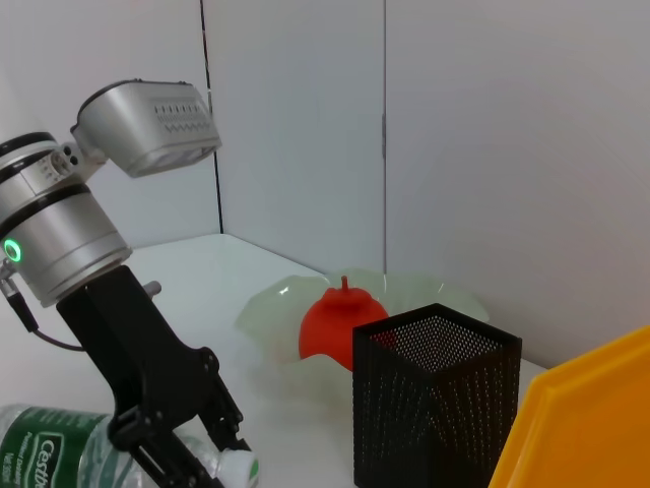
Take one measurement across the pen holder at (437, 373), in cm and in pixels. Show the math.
Actual size ≈ 9.6 cm
Edge pixels: (353, 395), (517, 395)
Apparent size = 517 − 353 = 164 px
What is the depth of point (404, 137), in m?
0.644
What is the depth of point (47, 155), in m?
0.309
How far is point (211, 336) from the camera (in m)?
0.637
